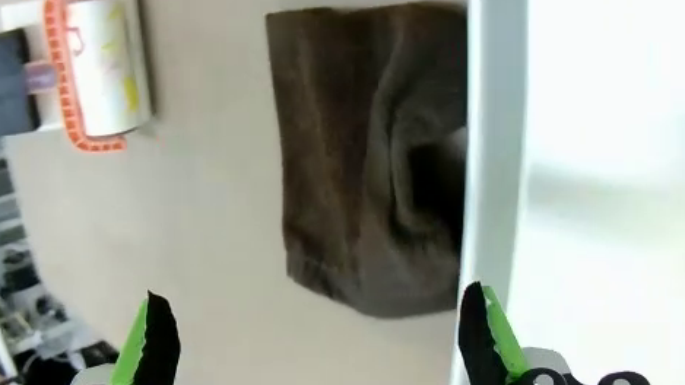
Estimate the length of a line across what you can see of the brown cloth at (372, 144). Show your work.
Real span ≈ 15.9 cm
Edges: (365, 9), (383, 316)
Apparent span = √((383 − 365)² + (316 − 9)²) = 308 px
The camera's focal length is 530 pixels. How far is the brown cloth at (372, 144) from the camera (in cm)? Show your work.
Distance = focal length × real span / apparent span = 530 × 15.9 / 308 = 27.4 cm
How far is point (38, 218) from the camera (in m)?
0.730
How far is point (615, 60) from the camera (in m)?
0.184
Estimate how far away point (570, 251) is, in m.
0.215
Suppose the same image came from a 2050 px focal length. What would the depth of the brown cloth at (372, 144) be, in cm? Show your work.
Distance = focal length × real span / apparent span = 2050 × 15.9 / 308 = 105.8 cm
